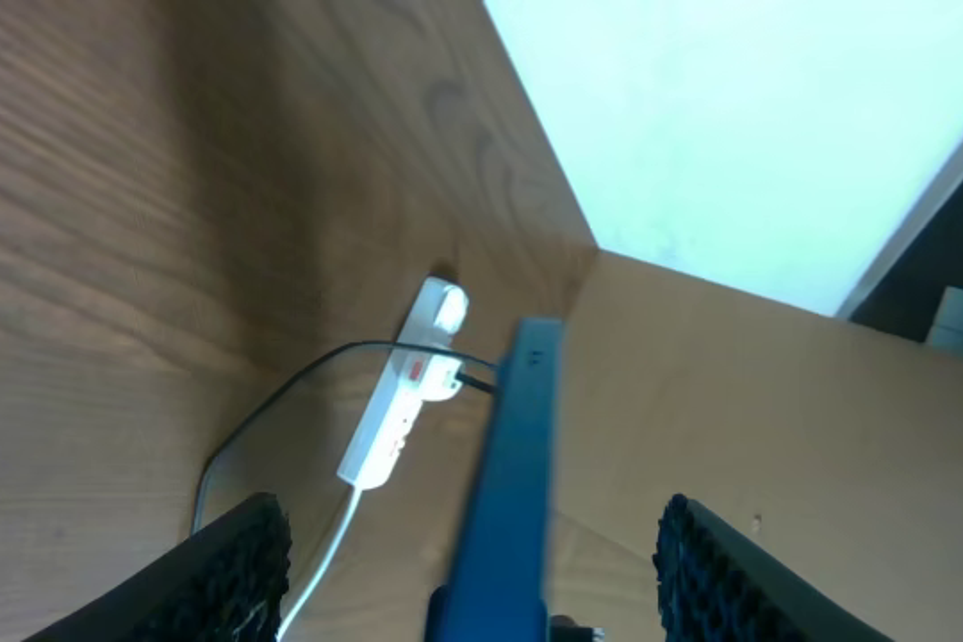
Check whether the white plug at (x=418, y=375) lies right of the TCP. No
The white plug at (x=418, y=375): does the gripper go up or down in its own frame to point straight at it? Down
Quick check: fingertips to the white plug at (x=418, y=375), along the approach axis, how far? About 363 mm
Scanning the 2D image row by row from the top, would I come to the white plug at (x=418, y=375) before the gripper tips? Yes
